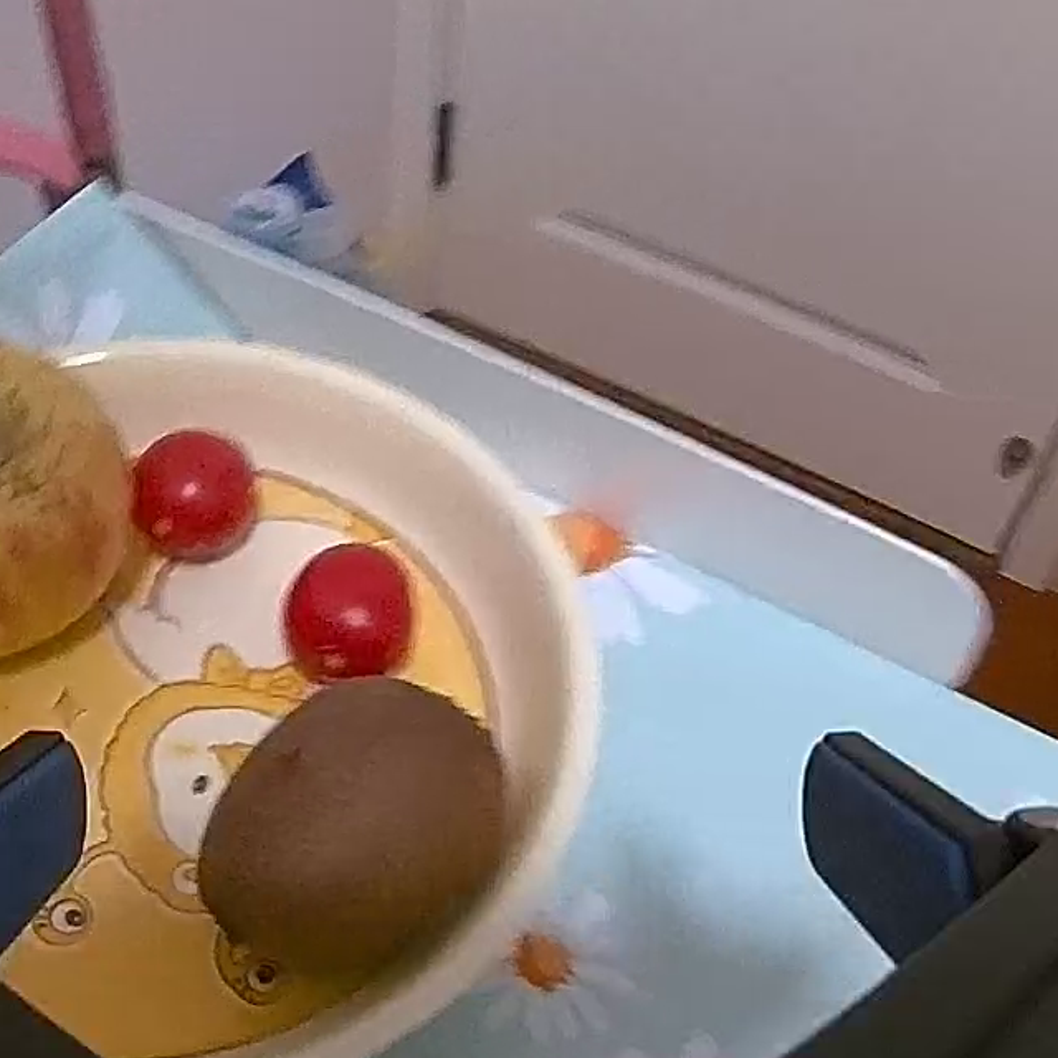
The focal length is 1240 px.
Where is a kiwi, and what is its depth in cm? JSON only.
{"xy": [354, 847], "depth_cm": 21.7}
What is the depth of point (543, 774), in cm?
24.1
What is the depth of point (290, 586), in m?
0.30
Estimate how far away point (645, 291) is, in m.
1.40
